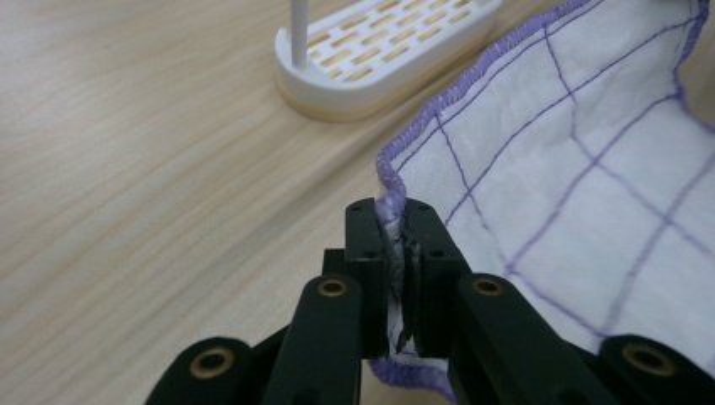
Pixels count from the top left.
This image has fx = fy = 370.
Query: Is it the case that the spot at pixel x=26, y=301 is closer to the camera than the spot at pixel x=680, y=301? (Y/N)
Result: Y
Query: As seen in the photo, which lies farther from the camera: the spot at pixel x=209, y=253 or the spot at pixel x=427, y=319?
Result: the spot at pixel x=209, y=253
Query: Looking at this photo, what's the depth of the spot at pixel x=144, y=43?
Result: 217 mm
